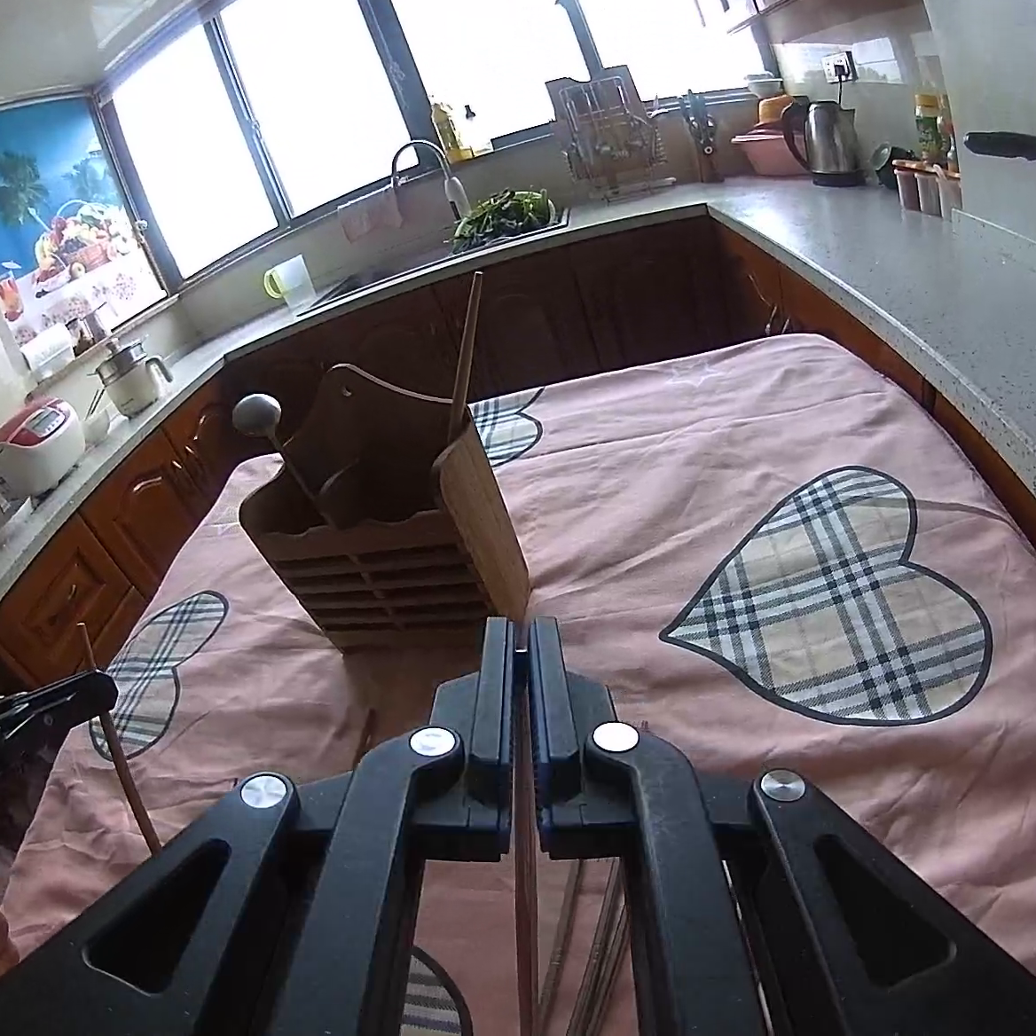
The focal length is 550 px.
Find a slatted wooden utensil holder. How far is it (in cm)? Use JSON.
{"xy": [396, 545], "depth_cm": 29.7}
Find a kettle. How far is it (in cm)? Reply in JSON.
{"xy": [829, 133], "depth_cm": 93.6}
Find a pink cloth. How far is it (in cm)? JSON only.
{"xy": [804, 401], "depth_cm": 44.0}
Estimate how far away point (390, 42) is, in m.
1.456
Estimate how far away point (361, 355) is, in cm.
143.8
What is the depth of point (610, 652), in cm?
31.3
